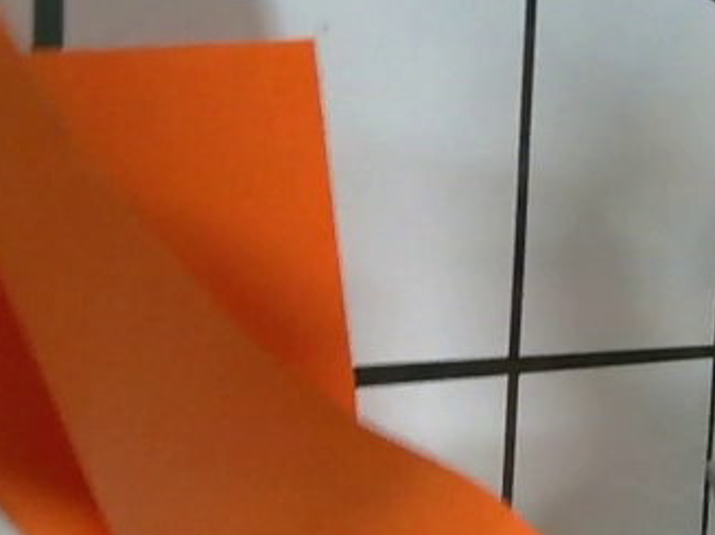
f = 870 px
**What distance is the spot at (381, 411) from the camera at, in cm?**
It's roughly 15.6 cm from the lens.

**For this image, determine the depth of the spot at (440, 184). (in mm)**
165 mm or so.

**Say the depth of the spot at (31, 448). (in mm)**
Maybe 113 mm.

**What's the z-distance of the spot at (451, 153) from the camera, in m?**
Depth: 0.167 m.

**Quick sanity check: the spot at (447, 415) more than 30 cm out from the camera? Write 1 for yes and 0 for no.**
0

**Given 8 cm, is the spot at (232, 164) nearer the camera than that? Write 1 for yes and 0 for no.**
0

